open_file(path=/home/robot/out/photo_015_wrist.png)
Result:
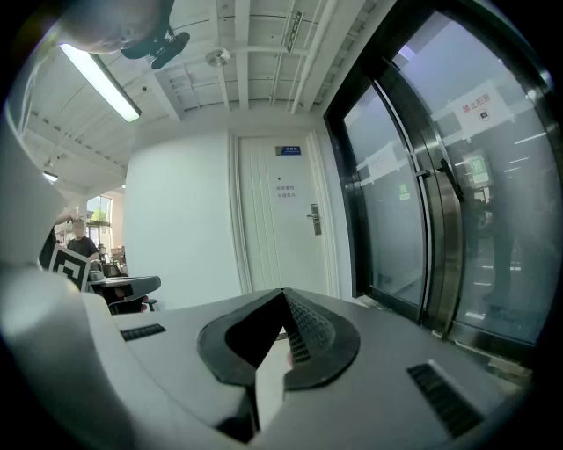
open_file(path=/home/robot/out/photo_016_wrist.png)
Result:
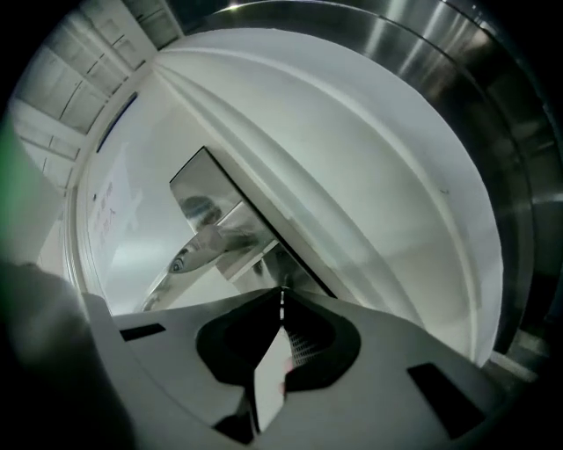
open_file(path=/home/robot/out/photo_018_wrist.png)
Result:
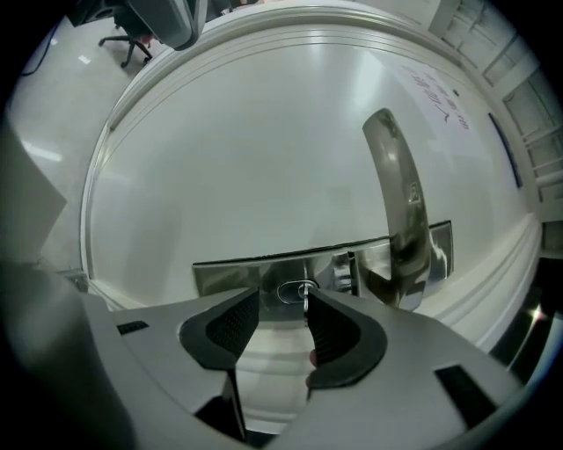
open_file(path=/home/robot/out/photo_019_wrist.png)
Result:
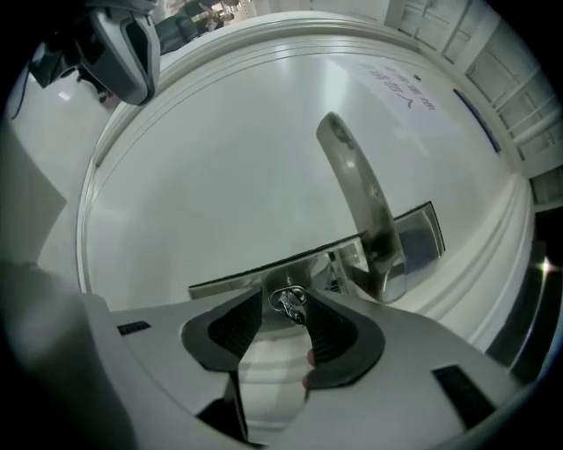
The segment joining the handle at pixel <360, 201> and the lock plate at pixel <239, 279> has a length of fourteen centimetres.
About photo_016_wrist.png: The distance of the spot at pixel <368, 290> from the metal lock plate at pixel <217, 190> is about eighteen centimetres.
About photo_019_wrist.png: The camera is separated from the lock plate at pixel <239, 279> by fourteen centimetres.
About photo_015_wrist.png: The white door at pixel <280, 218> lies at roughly one hundred thirty-one centimetres from the camera.
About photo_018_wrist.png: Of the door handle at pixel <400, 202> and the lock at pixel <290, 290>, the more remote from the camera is the lock.
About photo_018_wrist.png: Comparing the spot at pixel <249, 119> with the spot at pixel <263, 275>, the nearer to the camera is the spot at pixel <263, 275>.
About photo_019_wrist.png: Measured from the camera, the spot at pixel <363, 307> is six centimetres away.
